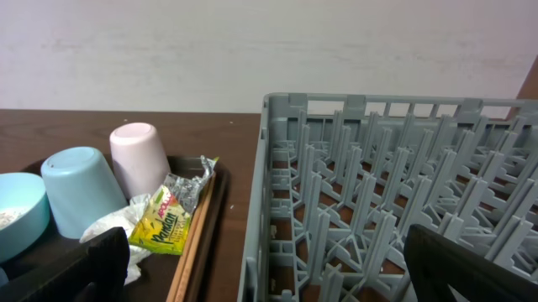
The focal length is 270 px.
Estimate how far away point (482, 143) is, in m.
0.421
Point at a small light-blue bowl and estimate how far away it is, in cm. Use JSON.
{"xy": [23, 193], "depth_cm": 33.5}
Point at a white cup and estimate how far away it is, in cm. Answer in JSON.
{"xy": [139, 155], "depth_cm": 33.1}
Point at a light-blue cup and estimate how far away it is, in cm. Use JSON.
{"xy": [85, 194], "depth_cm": 28.4}
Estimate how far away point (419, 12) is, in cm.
51.1
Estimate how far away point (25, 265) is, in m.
0.275
